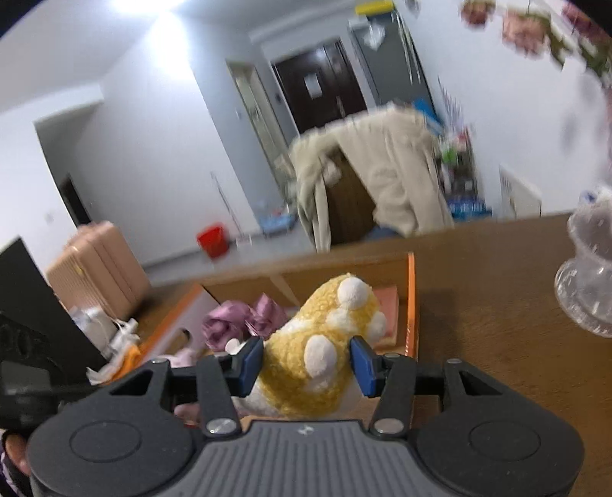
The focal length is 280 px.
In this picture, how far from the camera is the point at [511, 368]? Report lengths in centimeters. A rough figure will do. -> About 21 cm.
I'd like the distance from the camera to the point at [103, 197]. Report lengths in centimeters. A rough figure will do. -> It's roughly 303 cm from the lens.
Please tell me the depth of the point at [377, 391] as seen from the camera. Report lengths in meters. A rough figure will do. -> I'd say 0.09 m.
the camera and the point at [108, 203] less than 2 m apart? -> no
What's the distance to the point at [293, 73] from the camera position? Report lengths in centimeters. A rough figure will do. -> 359 cm, roughly.
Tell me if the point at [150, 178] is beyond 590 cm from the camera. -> no
